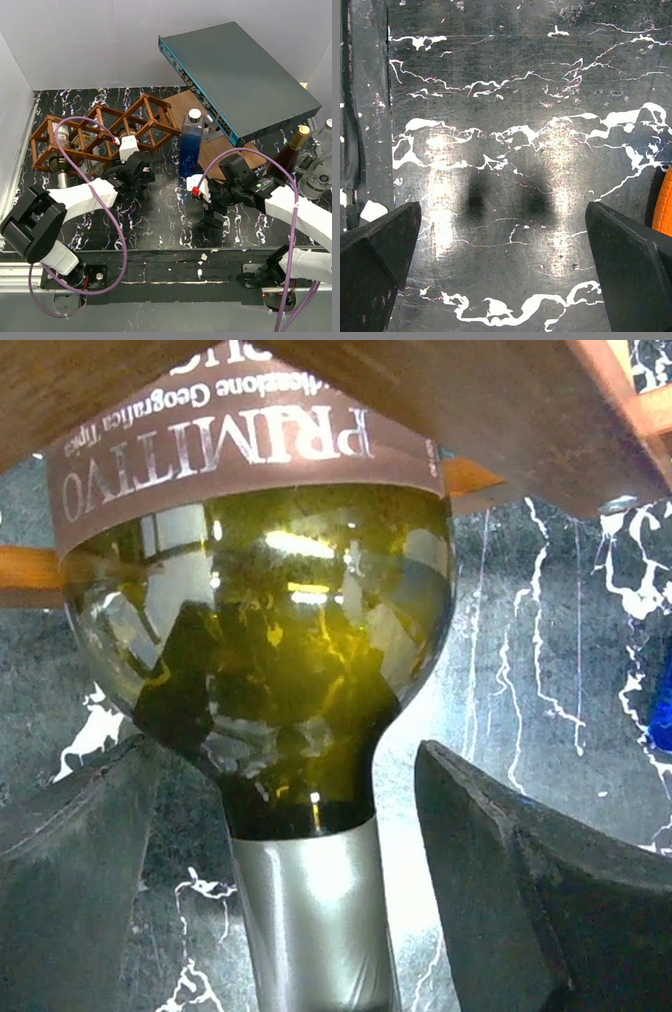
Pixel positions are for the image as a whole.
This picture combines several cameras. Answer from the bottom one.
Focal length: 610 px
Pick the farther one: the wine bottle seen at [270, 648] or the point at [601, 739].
point at [601, 739]

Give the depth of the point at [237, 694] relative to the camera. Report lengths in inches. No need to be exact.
4

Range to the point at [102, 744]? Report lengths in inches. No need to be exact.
7

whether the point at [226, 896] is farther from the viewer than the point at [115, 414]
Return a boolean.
True

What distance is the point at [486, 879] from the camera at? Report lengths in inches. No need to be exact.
4

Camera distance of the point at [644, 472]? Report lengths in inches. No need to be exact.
4

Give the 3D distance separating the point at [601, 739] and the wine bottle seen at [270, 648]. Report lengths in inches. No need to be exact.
7

